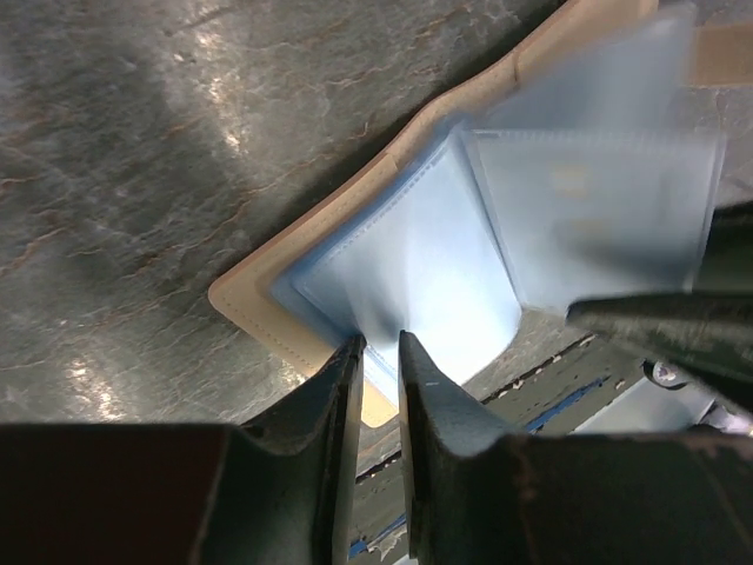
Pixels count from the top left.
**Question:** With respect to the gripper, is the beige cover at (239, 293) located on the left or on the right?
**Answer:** Left.

